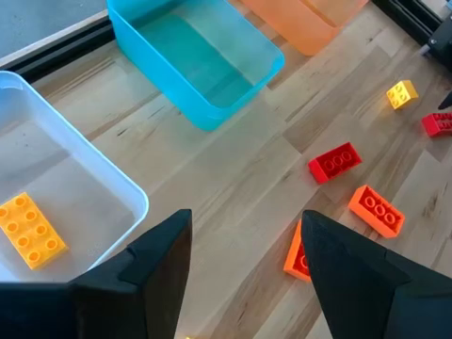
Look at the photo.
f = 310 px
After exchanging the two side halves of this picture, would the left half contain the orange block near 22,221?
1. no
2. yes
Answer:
1.
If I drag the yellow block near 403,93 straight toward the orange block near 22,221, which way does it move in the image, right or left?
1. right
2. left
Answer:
2.
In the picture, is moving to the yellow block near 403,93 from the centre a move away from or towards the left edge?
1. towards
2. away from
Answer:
2.
